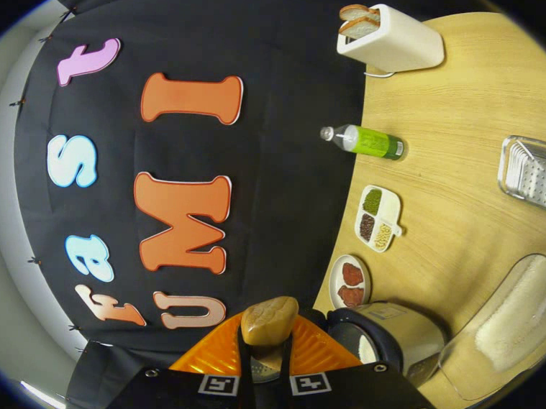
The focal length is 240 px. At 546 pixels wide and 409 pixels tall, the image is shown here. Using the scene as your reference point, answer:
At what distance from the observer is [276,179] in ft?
2.330

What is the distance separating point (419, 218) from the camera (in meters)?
0.435

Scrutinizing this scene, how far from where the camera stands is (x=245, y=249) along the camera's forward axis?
0.773 m

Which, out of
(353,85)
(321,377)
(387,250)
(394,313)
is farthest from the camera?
(353,85)

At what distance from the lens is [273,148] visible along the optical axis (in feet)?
2.226

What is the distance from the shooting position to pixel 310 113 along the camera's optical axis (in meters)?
0.659

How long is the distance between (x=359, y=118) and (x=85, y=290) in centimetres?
137.5

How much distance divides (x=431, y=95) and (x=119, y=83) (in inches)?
34.04

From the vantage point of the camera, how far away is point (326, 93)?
0.645 metres

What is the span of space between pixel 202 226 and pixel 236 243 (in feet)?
0.434

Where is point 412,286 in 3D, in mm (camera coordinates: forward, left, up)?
(411, -310, -201)

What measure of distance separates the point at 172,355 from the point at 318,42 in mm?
1710

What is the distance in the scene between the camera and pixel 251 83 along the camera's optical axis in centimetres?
60.2

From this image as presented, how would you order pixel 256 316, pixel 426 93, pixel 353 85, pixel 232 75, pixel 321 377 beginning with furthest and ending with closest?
pixel 353 85 > pixel 232 75 > pixel 426 93 > pixel 256 316 > pixel 321 377

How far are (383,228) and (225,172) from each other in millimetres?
481

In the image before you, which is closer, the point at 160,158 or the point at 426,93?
the point at 426,93

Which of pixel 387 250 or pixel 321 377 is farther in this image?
pixel 387 250

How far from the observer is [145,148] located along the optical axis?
2.000 feet

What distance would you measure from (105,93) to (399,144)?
875 mm

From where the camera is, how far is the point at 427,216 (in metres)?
0.408

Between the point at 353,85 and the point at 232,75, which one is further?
the point at 353,85

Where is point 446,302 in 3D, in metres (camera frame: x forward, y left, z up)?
(0.306, -0.331, -0.207)

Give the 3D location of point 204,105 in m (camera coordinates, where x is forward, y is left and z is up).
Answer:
(0.600, 0.197, 0.333)
